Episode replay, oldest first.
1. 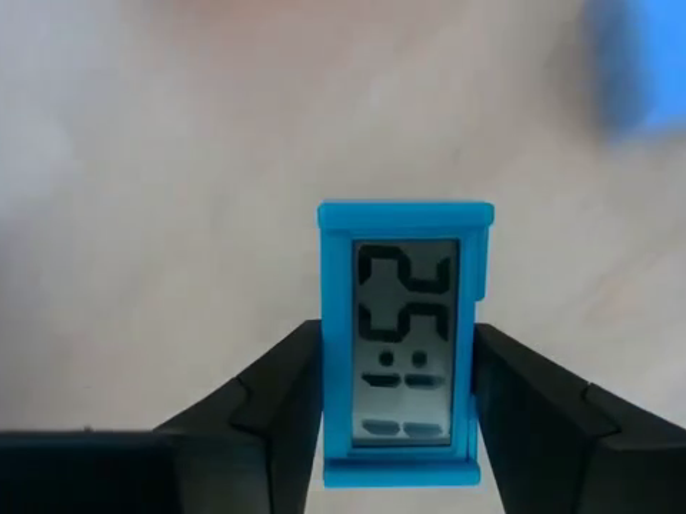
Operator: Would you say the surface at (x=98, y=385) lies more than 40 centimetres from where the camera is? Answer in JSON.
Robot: {"answer": false}
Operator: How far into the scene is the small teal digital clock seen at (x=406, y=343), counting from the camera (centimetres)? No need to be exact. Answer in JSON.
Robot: {"answer_cm": 10}
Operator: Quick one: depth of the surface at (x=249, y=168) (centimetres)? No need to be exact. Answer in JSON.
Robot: {"answer_cm": 15}
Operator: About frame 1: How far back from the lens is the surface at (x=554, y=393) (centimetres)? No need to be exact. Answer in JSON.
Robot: {"answer_cm": 7}
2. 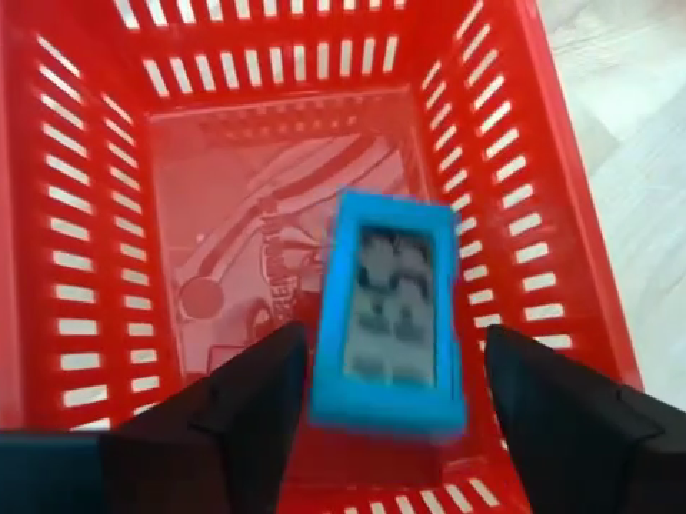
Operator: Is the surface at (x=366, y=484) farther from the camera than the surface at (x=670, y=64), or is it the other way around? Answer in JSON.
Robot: {"answer": "surface at (x=670, y=64)"}
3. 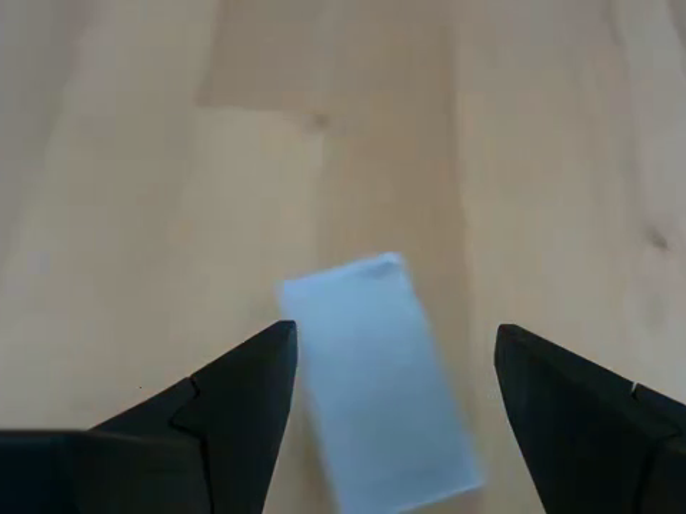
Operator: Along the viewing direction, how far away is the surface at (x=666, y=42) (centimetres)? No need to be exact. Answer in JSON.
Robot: {"answer_cm": 19}
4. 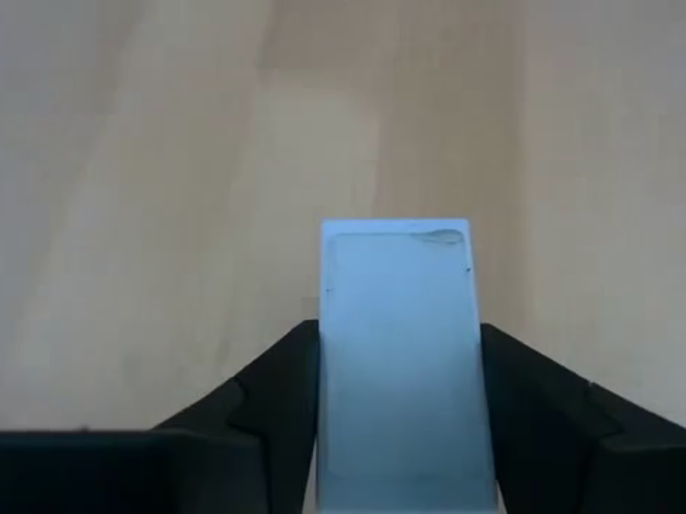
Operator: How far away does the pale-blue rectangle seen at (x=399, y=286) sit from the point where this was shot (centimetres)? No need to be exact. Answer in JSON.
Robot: {"answer_cm": 10}
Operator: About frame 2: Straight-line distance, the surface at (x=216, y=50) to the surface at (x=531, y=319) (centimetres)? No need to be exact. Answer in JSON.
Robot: {"answer_cm": 11}
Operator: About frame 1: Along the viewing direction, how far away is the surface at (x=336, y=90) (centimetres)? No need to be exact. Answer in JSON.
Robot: {"answer_cm": 15}
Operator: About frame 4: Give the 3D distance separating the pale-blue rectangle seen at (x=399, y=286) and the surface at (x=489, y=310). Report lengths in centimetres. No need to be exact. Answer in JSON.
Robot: {"answer_cm": 4}
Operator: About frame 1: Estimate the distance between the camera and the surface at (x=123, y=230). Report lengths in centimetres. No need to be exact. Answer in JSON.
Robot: {"answer_cm": 15}
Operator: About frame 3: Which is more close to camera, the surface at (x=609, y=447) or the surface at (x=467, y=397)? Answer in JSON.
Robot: {"answer": "surface at (x=609, y=447)"}
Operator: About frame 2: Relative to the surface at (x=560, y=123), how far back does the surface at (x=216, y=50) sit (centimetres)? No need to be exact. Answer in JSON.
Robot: {"answer_cm": 3}
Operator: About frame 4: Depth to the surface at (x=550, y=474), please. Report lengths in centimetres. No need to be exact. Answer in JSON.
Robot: {"answer_cm": 7}
